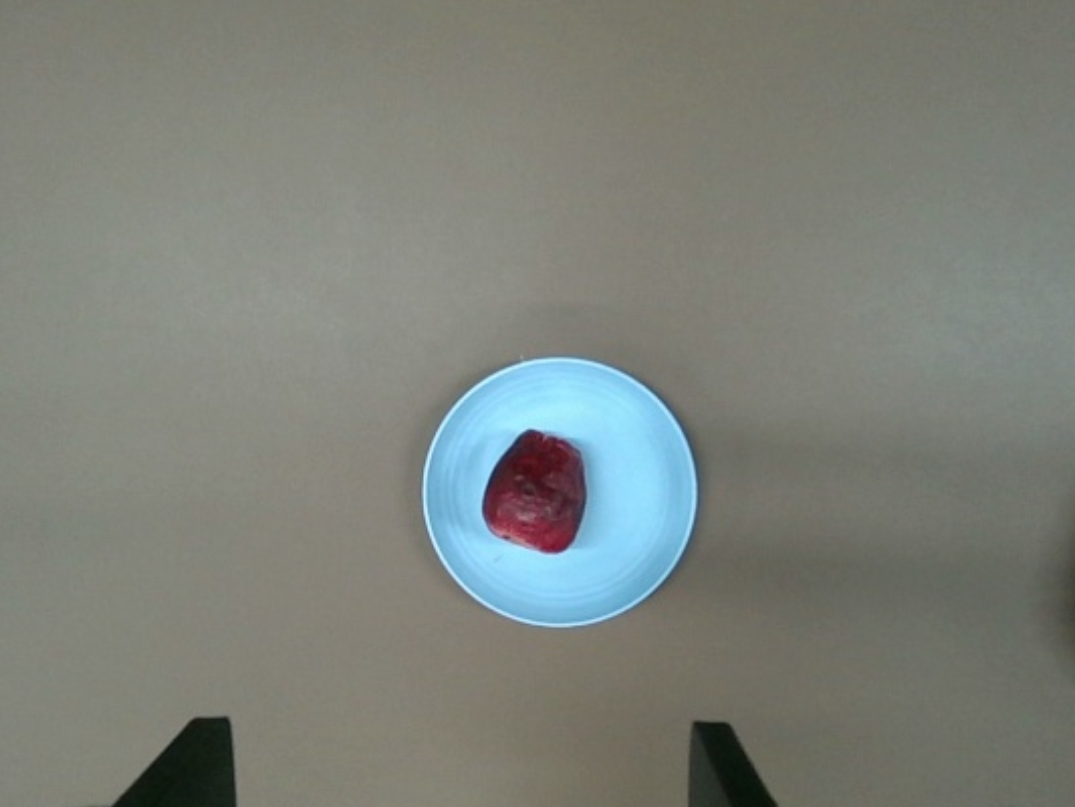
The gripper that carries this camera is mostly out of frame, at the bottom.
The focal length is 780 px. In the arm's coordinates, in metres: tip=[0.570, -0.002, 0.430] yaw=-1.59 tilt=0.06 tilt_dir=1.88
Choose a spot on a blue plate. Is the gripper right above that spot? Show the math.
Blue plate: pixel (640, 475)
Where the gripper would land: (524, 511)
Error right in the picture ≈ 0.083 m
Error up in the picture ≈ 0.014 m
Picture right, in the arm's axes = (cos(yaw), sin(yaw)) = (cos(-1.59), sin(-1.59)) = (-0.019, -1.000)
Picture up, in the arm's axes = (-sin(yaw), cos(yaw)) = (1.000, -0.019)
Move = error right · picture right + error up · picture up = 0.083 · (-0.019, -1.000) + 0.014 · (1.000, -0.019) = (0.012, -0.083) m
New position = tip + move = (0.570, -0.002) + (0.012, -0.083) = (0.582, -0.085) m
Length of the move = √(0.012² + (-0.083)²) = 0.084 m
Lined up (within 0.02 m)? 0.084 ≥ 0.02, so no
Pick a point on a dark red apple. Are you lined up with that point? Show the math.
Dark red apple: pixel (533, 503)
Where the gripper would land: (524, 511)
Error right in the picture ≈ 0.006 m
Error up in the picture ≈ 0.005 m
Picture right, in the arm's axes = (cos(yaw), sin(yaw)) = (cos(-1.59), sin(-1.59)) = (-0.019, -1.000)
Picture up, in the arm's axes = (-sin(yaw), cos(yaw)) = (1.000, -0.019)
Move = error right · picture right + error up · picture up = 0.006 · (-0.019, -1.000) + 0.005 · (1.000, -0.019) = (0.005, -0.006) m
New position = tip + move = (0.570, -0.002) + (0.005, -0.006) = (0.575, -0.008) m
Length of the move = √(0.005² + (-0.006)²) = 0.008 m
Lined up (within 0.02 m)? 0.008 < 0.02, so yes
